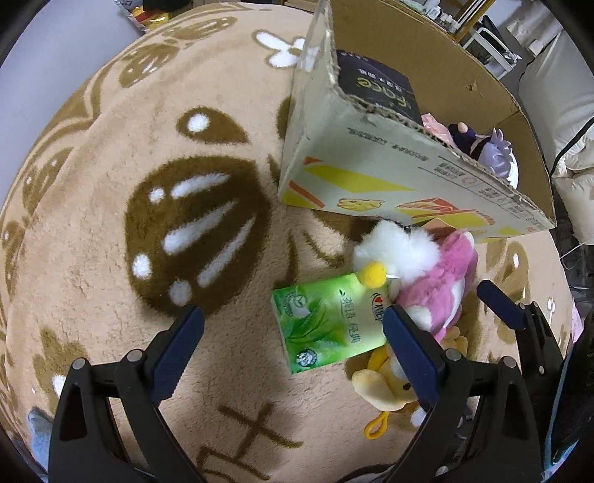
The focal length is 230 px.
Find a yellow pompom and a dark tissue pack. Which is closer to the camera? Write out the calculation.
Yellow pompom: pixel (373, 275), depth ≈ 12.5 cm
Dark tissue pack: pixel (375, 86), depth ≈ 8.3 cm
Comparison: 8.3 < 12.5
Answer: dark tissue pack
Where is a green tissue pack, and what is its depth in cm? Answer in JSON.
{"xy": [327, 319], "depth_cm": 12.6}
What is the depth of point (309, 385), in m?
0.146
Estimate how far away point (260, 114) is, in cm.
16.7
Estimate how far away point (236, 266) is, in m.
0.151
